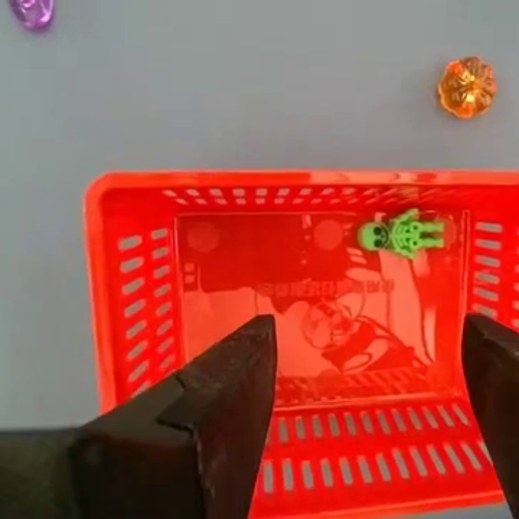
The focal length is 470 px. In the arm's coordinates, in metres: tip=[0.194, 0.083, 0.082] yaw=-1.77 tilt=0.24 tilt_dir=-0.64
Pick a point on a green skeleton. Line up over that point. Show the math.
Green skeleton: pixel (397, 237)
Going straight down, the gripper lands at: (334, 272)
Offset right in the image ≈ 0.024 m
Offset up in the image ≈ 0.015 m
Image right, in the arm's axes = (cos(yaw), sin(yaw)) = (cos(-1.77), sin(-1.77)) = (-0.198, -0.980)
Image up, in the arm's axes = (-sin(yaw), cos(yaw)) = (0.980, -0.198)
Move = offset right · image right + offset up · image up = 0.024 · (-0.198, -0.980) + 0.015 · (0.980, -0.198) = (0.010, -0.026) m
Target = tip + move = (0.194, 0.083) + (0.010, -0.026) = (0.204, 0.057) m
Distance to move = √(0.010² + (-0.026)²) = 0.028 m
Lined up before the move (within 0.02 m)? 0.028 ≥ 0.02, so no
